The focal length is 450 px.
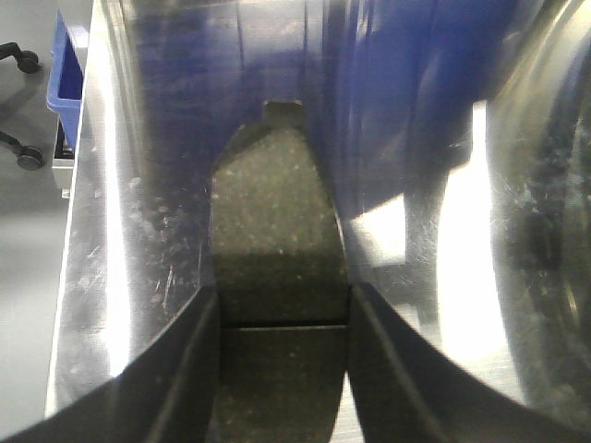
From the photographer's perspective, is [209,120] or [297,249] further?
[209,120]

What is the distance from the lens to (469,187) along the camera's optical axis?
0.370 metres

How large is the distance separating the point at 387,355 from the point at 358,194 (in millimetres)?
277

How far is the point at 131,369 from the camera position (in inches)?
3.06

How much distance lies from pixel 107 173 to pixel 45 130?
3.905 ft

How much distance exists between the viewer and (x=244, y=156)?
112 mm

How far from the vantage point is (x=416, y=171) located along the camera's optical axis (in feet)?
1.220

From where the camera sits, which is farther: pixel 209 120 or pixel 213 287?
pixel 209 120

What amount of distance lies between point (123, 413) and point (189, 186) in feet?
0.941

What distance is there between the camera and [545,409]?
0.940ft

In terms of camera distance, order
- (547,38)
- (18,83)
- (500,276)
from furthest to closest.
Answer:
(18,83) → (547,38) → (500,276)

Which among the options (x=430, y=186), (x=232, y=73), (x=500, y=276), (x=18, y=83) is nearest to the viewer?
(x=500, y=276)

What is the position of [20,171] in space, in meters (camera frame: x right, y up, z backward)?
(-0.727, 0.085, -1.268)

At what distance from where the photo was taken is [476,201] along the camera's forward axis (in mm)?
364

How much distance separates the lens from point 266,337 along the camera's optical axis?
0.111 meters

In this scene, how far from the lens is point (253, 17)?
44.6 cm

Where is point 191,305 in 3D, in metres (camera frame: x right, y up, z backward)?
(-0.021, -0.024, -0.103)

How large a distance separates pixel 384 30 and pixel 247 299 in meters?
0.416

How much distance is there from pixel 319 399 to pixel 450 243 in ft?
0.827

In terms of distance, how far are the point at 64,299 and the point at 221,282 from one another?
228mm

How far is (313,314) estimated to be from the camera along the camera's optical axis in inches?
4.29

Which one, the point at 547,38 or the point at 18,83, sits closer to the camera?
the point at 547,38

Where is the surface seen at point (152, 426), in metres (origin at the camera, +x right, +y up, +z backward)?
(-0.018, -0.031, -0.062)
